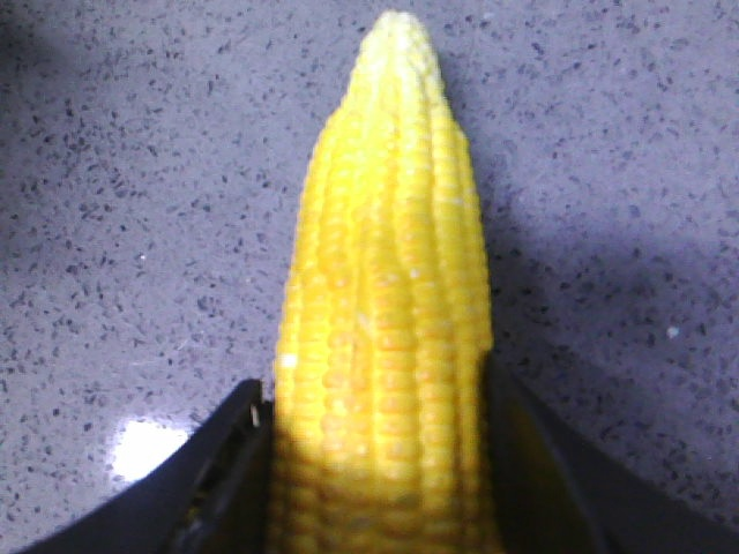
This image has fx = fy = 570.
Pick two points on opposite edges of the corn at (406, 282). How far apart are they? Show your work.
Real span ~ 4.3 cm
Edge pixels: (288, 282), (486, 282)
Span in pixels = 486 - 288 = 198 px
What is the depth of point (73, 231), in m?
0.176
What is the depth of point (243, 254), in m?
0.168
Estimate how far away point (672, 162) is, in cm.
16.0
